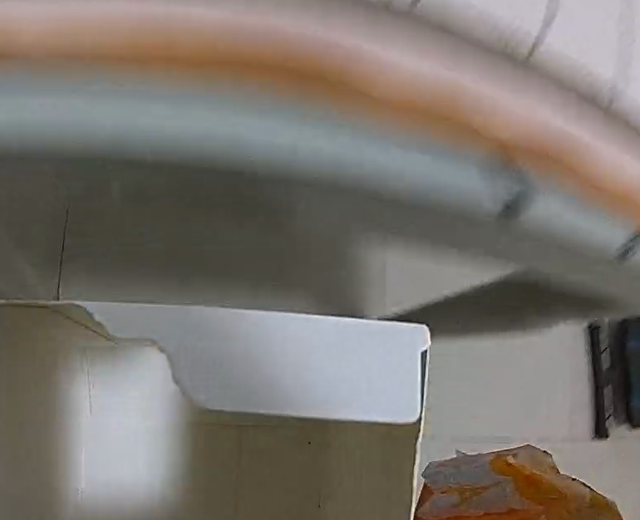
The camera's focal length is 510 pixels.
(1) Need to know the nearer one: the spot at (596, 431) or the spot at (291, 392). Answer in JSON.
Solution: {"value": "spot at (291, 392)"}
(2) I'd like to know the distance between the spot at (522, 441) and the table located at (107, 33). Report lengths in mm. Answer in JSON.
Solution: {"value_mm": 1158}
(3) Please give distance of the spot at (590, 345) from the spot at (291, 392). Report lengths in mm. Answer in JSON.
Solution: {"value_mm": 1364}
